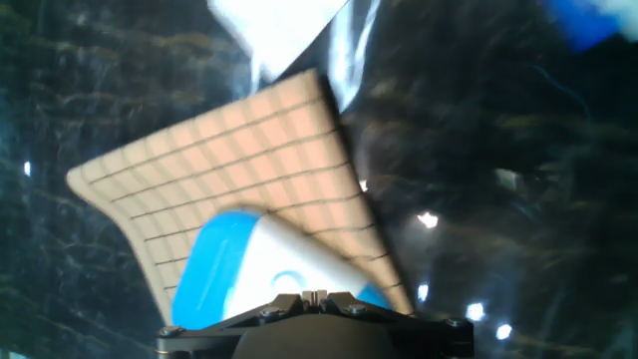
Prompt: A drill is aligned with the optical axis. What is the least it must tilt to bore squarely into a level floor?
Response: 26 degrees.

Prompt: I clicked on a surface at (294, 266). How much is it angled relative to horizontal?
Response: 26 degrees.

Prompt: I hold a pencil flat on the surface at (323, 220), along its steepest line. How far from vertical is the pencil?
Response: 78 degrees.

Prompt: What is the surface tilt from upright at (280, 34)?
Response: 89 degrees.

